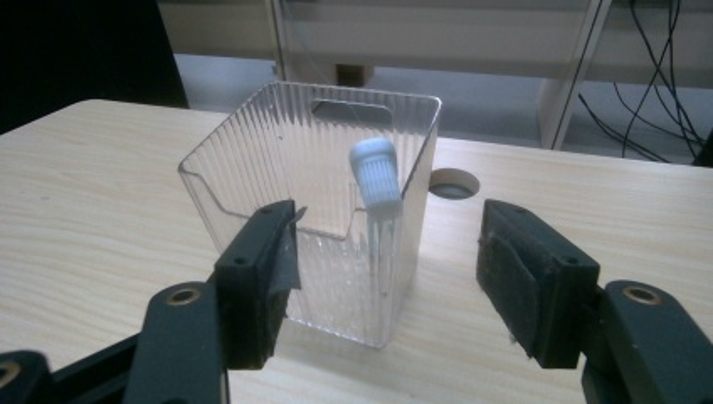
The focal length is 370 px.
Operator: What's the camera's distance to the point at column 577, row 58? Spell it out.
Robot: one hundred twenty-four centimetres
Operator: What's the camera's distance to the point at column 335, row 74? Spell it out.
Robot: one hundred eighty-eight centimetres
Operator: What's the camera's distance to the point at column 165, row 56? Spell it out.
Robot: one hundred twenty-one centimetres
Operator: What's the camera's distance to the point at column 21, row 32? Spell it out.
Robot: one hundred one centimetres
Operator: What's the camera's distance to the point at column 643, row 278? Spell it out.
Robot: twenty-four centimetres
